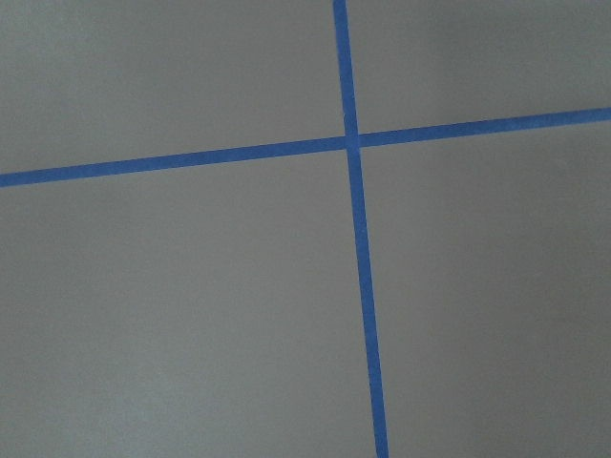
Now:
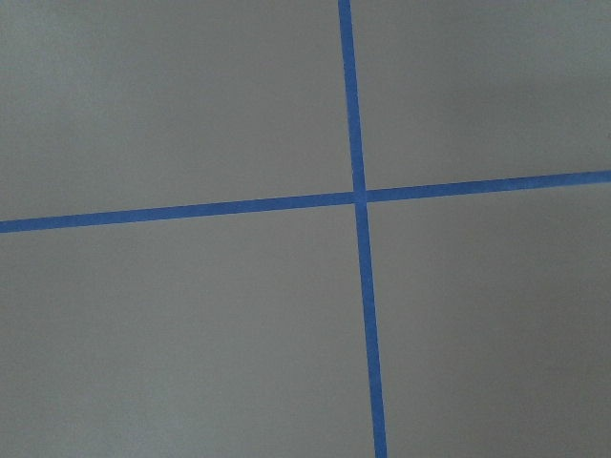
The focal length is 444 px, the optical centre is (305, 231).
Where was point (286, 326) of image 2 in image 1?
[278, 280]
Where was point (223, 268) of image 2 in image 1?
[210, 222]
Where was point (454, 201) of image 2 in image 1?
[454, 144]
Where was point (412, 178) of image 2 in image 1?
[408, 120]
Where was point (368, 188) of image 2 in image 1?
[360, 132]
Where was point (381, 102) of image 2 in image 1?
[374, 36]
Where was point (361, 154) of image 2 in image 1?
[353, 94]
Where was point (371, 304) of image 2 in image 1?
[366, 256]
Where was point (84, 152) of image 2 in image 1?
[54, 100]
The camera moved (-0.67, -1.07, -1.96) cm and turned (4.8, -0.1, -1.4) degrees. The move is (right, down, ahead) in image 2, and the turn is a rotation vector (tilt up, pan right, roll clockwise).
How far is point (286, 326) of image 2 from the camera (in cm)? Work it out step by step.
Same point in image 1: (278, 280)
Lens distortion: small
Corrected for the turn = (278, 280) rotated by (-4.8, 0.1, 1.4) degrees = (277, 317)
Parallax in x = 277 - 286 = -9 px, too small to triangulate
Depth by eye: about 36.4 cm
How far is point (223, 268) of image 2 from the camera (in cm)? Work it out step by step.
Same point in image 1: (210, 222)
Lens distortion: small
Corrected for the turn = (210, 222) rotated by (-4.8, 0.1, 1.4) degrees = (210, 257)
Parallax in x = 210 - 223 = -13 px
Pixels from centre = 210 - 305 = -95 px
Depth = (focal length * move right - pixels from centre * move ahead) / parallax = (444 * (-0.67) - (-95) * (-1.96)) / (-13) = (-297.48 - 186.2) / (-13) = -483.68 / (-13) = 37.2 cm
